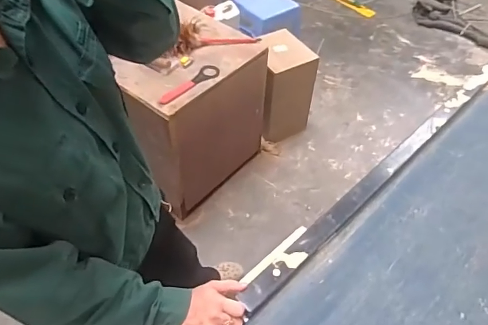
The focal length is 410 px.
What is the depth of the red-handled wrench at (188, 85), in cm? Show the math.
Edge pixels: (159, 100), (218, 67)
Physical size across the view ≈ 22.9 cm
Apparent size = sqrt((218 - 159)^2 + (100 - 67)^2) = 68 px
Distance = focal length * physical size / apparent size = 410 * 22.9 / 68 = 138.1 cm
